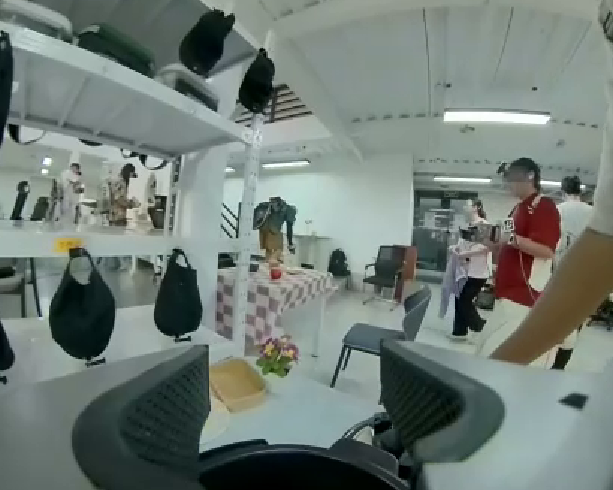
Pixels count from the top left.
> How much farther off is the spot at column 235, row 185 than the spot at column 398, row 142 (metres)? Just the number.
0.93
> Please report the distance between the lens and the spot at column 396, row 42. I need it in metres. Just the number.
1.58
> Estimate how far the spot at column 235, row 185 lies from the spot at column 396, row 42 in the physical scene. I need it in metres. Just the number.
3.93
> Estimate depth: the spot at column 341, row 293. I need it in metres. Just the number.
4.10
